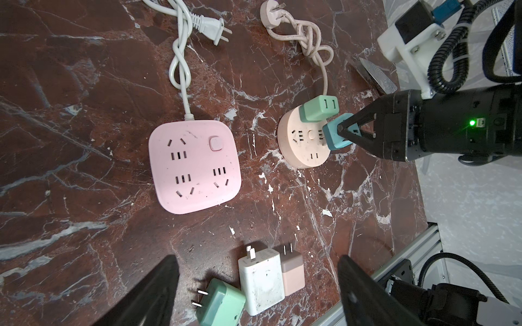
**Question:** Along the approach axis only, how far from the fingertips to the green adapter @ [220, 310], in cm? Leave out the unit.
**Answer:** 5.6

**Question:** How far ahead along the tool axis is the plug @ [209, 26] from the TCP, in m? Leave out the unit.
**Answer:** 0.235

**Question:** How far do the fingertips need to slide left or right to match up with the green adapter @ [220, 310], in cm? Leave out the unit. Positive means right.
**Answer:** -4.4

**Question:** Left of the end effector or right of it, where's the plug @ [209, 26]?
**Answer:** left

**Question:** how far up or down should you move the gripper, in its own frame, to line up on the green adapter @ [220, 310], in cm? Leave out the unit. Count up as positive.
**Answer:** -15.0

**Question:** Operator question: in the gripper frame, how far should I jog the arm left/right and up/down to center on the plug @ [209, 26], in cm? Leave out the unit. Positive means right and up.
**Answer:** [-6.4, 13.0]

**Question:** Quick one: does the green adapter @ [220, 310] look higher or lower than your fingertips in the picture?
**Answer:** lower

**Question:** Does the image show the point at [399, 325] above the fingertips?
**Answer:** no

